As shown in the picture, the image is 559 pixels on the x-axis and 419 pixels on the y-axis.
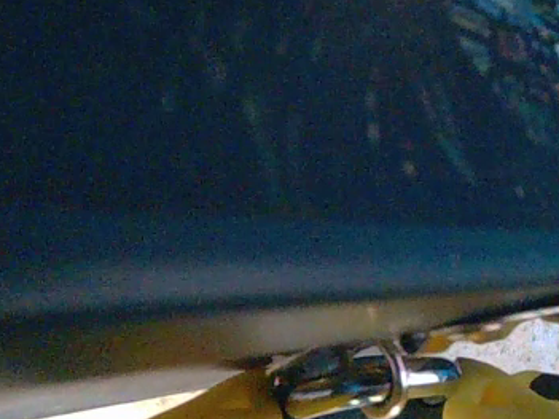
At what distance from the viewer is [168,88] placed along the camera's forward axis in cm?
4.5

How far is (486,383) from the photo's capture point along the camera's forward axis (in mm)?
80

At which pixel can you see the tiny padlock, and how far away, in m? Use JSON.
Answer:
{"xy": [354, 376], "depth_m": 0.080}

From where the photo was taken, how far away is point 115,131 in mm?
42

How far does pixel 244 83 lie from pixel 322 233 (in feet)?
0.043

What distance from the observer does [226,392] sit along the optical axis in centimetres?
8.3

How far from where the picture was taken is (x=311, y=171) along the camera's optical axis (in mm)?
48

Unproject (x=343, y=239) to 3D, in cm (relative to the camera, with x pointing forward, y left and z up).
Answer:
(4.8, -0.5, -0.2)

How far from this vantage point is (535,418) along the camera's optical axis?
2.84 inches

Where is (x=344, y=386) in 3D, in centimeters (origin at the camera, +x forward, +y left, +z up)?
(7.9, -0.8, -2.2)

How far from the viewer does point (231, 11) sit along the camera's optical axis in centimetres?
4.9

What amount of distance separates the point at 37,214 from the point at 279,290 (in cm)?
1.7

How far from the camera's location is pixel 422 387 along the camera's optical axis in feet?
0.260

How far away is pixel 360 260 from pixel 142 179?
1.8cm
